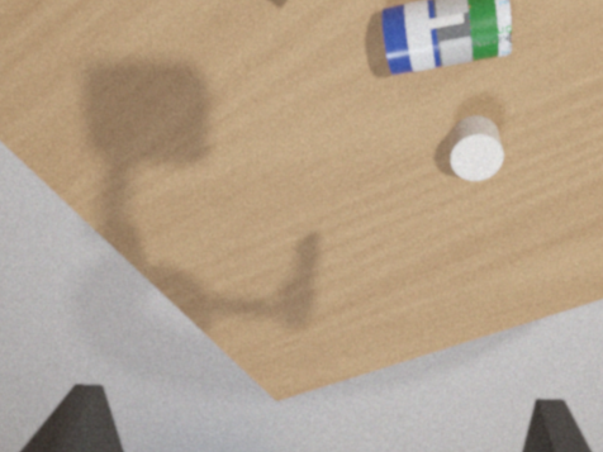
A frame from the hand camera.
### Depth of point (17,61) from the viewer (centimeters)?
35.1 centimeters or so.

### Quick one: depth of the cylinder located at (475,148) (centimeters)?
I'd estimate 29.7 centimeters.

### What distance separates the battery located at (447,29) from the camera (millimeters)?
Estimated at 259 millimeters.

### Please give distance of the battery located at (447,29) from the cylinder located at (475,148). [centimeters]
That's roughly 7.0 centimeters.

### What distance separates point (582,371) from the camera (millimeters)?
Its depth is about 1257 millimeters.

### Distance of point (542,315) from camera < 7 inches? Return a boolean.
false

